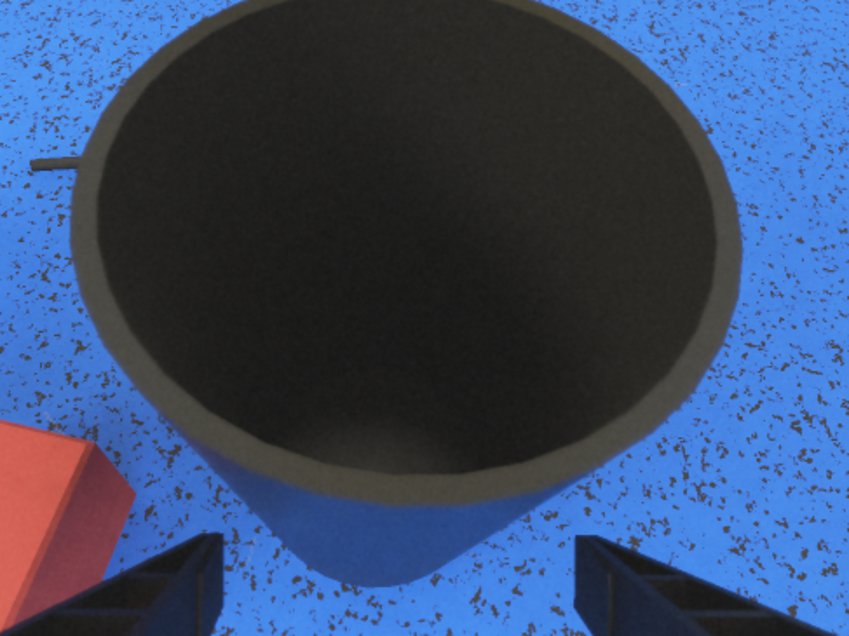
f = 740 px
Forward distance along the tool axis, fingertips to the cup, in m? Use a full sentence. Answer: The axial distance from the jaws to the cup is 0.026 m.
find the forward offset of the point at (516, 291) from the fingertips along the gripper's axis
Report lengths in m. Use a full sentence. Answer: For the fingertips to be even with the point at (516, 291), the arm must advance 0.014 m.
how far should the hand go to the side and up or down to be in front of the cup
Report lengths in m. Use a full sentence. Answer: The alignment correction needed for the cup in the tool frame is 0.002 m to the right and 0.056 m up.
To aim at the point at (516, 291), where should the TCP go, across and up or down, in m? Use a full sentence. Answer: To face the point at (516, 291) head-on, the hand should translate 0.024 m to the right and 0.049 m up.
